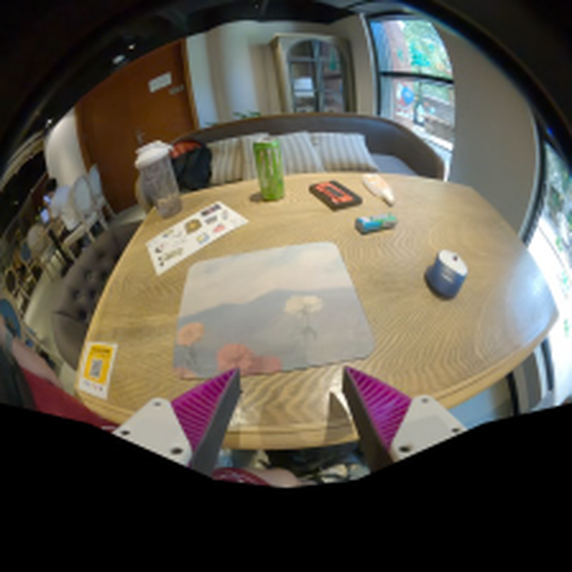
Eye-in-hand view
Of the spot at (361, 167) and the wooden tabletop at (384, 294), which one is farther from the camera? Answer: The spot at (361, 167), it's more distant.
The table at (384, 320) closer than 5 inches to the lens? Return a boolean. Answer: false
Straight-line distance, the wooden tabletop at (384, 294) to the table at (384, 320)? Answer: 1.7 inches or so.
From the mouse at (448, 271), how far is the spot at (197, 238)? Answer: About 18.3 inches.
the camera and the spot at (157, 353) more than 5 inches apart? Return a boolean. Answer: true
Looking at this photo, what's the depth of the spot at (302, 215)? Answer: It's about 17.6 inches away.
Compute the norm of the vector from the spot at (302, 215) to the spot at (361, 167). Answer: Just about 34.2 inches.
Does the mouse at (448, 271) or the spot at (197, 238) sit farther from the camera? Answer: It would be the spot at (197, 238).
